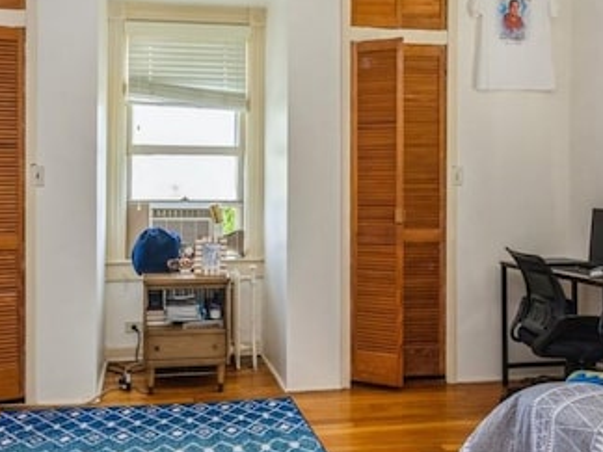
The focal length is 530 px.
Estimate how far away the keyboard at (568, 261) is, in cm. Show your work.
Endpoints: (545, 261), (591, 263)
Physical size ≈ 28.3 cm
Size in the image = √((591 − 545)² + (263 − 261)²) = 46 px
Depth = focal length × physical size / size in the image = 530 × 28.3 / 46 = 326.1 cm
